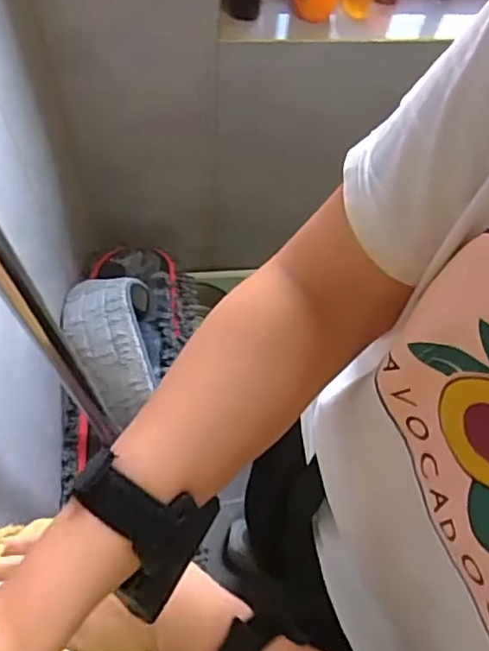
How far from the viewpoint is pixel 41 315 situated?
1.503 ft

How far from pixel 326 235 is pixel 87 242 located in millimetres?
923

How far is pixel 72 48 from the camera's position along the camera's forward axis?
885 millimetres

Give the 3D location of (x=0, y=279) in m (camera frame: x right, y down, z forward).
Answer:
(-0.167, -0.032, 0.398)

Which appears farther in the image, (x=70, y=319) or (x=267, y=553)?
(x=70, y=319)

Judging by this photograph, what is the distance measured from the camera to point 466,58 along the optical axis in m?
0.232

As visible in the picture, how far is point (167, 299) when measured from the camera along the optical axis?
1.041m

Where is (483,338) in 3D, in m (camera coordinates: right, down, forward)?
(0.095, 0.004, 0.245)

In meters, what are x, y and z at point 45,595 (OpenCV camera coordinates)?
(-0.086, 0.113, 0.271)

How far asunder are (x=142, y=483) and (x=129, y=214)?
3.069 feet

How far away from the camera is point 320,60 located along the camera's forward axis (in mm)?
970

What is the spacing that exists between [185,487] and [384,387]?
0.111m

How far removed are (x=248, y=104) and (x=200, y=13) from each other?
0.578 feet

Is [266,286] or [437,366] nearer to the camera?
[437,366]

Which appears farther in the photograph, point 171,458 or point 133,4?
point 133,4

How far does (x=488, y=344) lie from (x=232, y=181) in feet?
3.442

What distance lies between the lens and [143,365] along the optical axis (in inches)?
33.13

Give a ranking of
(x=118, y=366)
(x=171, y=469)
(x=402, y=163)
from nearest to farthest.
(x=402, y=163), (x=171, y=469), (x=118, y=366)

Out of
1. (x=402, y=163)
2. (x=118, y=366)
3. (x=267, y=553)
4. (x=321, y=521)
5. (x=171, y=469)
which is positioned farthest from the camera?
(x=118, y=366)

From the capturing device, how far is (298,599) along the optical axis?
602mm

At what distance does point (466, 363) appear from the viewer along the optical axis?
0.257 meters

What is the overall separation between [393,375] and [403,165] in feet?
0.339

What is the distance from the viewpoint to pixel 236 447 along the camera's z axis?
12.42 inches
